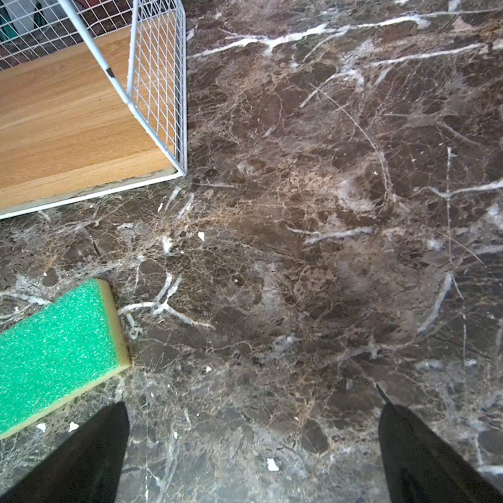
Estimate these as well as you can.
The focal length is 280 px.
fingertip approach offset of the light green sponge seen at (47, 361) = 9.7 cm
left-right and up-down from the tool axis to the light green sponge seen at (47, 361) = 15.0 cm left / 7.1 cm down
